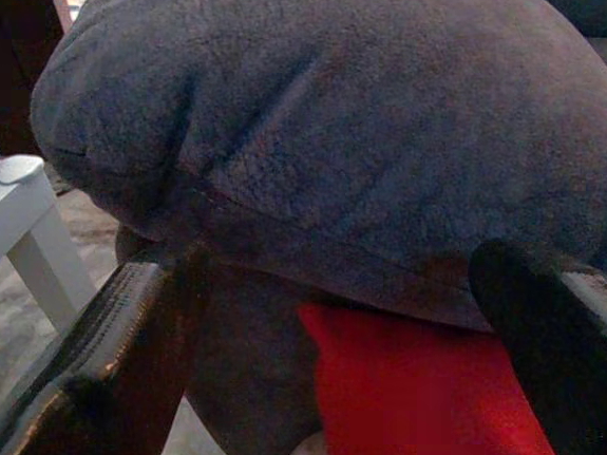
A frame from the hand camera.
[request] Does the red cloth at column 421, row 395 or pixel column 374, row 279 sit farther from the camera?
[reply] red cloth at column 421, row 395
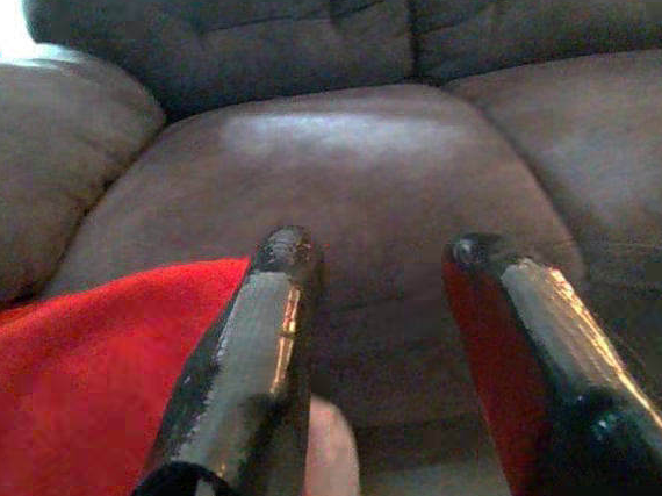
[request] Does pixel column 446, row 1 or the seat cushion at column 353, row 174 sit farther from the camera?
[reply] pixel column 446, row 1
